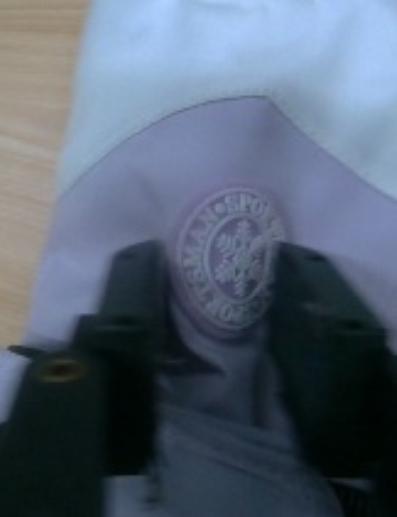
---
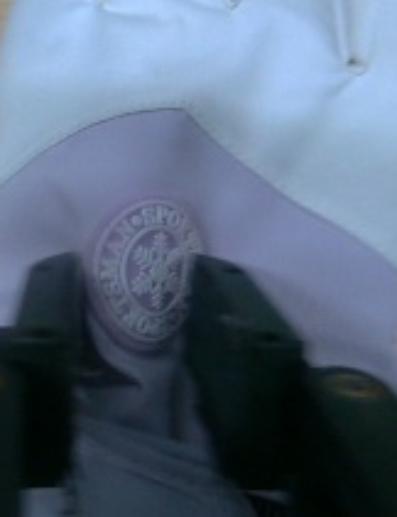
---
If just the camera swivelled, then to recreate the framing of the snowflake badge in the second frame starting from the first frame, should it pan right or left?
right
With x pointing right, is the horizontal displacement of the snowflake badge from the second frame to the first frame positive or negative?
positive
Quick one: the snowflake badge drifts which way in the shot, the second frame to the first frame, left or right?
right
